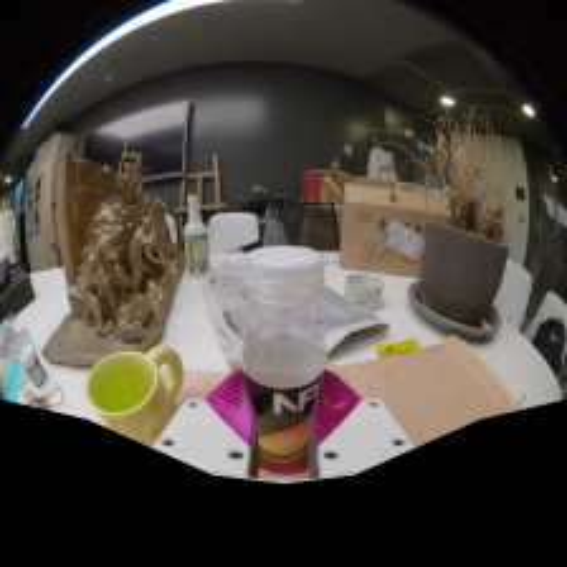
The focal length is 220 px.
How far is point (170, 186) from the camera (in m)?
1.903
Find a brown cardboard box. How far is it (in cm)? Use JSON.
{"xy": [368, 211], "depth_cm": 60.2}
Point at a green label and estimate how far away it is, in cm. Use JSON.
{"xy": [198, 259], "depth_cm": 56.7}
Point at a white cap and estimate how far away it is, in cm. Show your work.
Location: (274, 274)
Endpoints: (246, 275), (322, 275)
Size in the image = 322 - 246 = 76 px
True size ~ 3.1 cm
Distance from the camera = focal length * true size / size in the image = 220 * 3.1 / 76 = 9.0 cm
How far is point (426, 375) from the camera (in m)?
0.253
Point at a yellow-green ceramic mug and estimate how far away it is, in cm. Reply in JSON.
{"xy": [127, 391], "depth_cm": 16.0}
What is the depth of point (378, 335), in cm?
35.6
